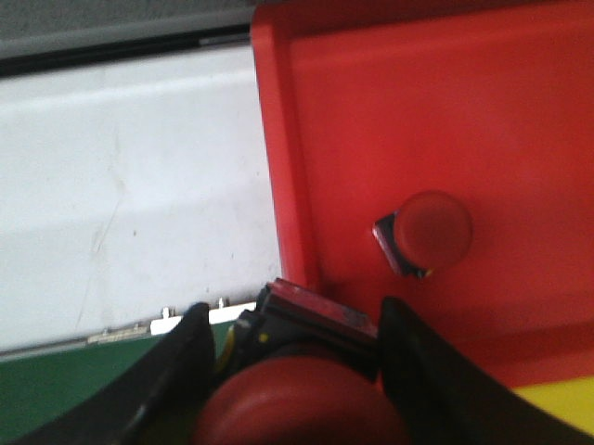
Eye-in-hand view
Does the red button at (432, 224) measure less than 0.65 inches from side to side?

no

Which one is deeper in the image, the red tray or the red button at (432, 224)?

red tray

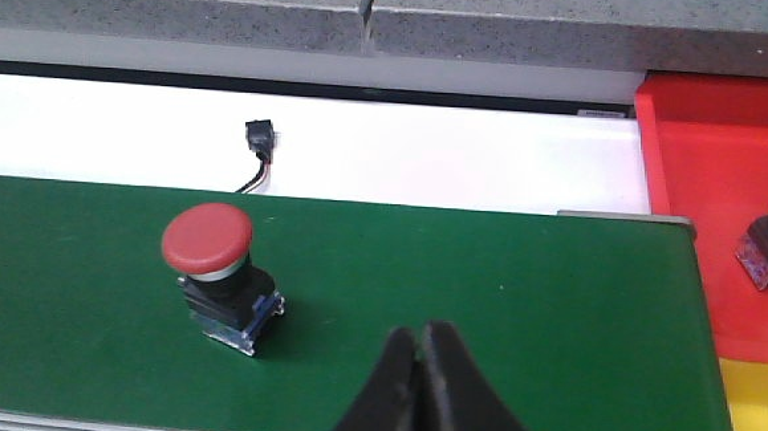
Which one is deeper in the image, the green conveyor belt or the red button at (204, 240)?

green conveyor belt

